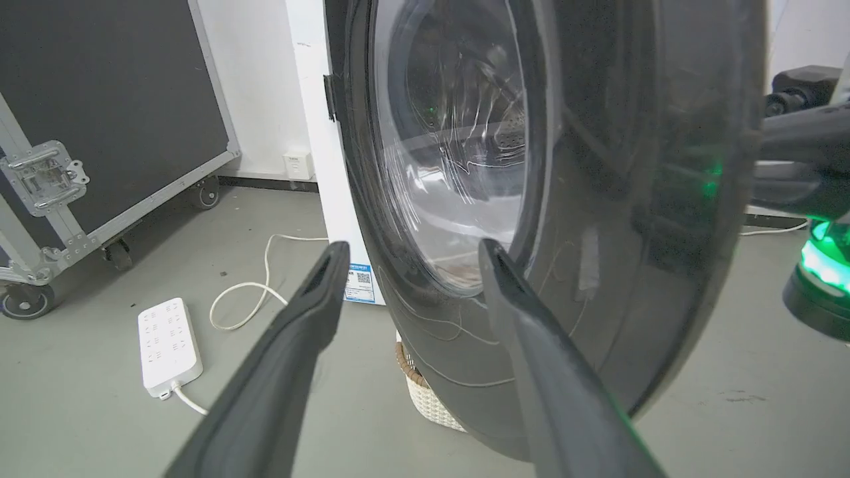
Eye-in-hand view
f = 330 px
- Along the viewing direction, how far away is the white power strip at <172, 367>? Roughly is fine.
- roughly 60 centimetres
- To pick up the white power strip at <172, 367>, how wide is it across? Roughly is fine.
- roughly 10 centimetres
